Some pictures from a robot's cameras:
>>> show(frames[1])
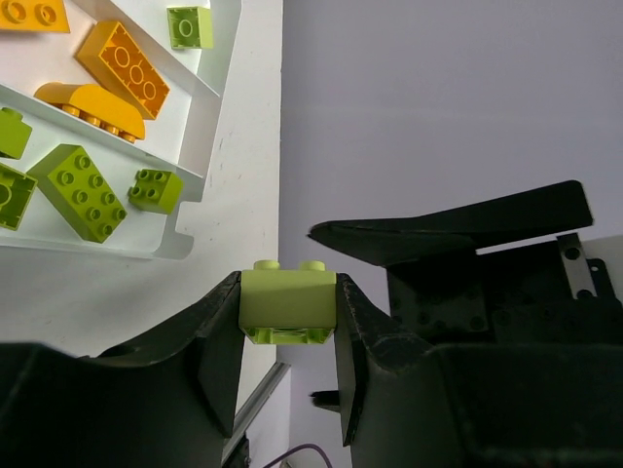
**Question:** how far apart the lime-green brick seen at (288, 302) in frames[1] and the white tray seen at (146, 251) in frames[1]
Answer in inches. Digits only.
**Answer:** 10.3

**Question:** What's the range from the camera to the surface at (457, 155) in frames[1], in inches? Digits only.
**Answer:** 22.2

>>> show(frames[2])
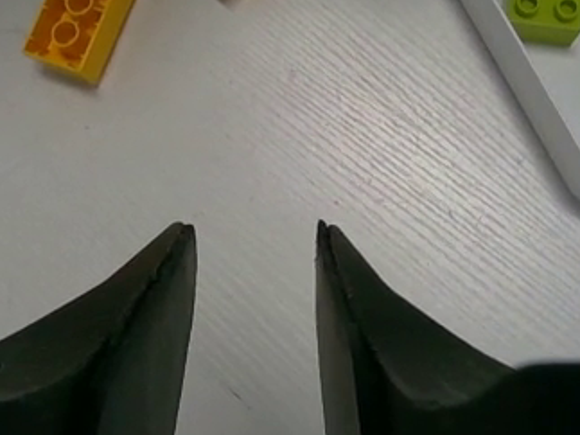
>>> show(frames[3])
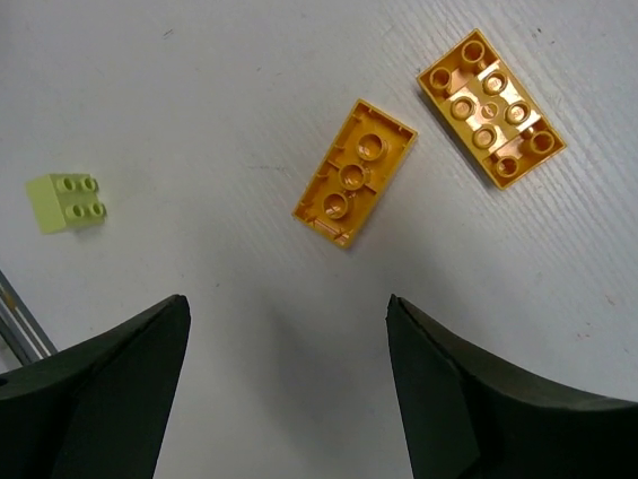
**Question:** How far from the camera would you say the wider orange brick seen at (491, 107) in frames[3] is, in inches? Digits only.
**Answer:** 7.6

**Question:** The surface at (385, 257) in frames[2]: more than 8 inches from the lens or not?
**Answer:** Yes

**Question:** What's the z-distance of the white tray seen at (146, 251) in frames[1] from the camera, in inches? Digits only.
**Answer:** 13.7

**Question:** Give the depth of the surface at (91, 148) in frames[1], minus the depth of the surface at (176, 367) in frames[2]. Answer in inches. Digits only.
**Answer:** 5.5

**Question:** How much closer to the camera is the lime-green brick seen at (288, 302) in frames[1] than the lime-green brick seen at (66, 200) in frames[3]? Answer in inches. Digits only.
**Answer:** 4.8

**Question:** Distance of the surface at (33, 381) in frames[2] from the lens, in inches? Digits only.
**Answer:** 2.8

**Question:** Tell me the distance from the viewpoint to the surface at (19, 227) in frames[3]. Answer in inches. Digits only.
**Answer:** 11.5

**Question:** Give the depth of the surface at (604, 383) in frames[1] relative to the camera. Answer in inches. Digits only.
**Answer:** 1.2

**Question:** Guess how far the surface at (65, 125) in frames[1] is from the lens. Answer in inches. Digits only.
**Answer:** 9.7

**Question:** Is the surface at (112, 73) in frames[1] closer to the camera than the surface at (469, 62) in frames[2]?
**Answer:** Yes

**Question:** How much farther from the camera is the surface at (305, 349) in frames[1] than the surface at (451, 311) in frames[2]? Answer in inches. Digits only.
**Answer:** 18.4

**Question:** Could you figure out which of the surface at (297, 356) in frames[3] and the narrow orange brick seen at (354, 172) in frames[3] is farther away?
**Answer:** surface at (297, 356) in frames[3]

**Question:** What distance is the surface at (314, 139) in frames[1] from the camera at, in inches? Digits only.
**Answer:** 24.7

